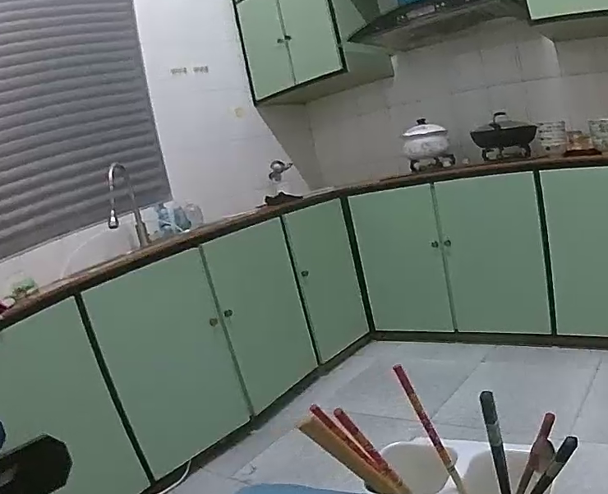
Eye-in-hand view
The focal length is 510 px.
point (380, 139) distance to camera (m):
2.8
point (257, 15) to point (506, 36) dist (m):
1.3
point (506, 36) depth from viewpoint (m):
2.2
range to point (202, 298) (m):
1.8
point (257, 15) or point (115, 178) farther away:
point (257, 15)
